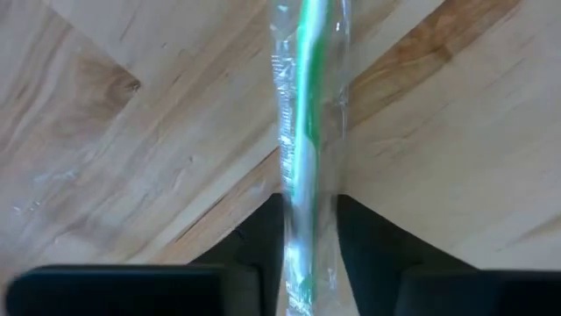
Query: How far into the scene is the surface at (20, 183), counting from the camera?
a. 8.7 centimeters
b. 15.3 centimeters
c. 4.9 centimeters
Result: a
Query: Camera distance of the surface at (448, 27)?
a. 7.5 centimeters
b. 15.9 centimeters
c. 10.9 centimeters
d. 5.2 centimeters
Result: a
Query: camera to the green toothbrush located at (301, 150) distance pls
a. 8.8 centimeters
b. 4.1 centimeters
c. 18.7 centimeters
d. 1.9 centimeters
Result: a
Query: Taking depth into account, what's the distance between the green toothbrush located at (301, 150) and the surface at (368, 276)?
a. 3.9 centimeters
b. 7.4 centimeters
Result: a
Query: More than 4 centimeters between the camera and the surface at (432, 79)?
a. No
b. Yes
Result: b
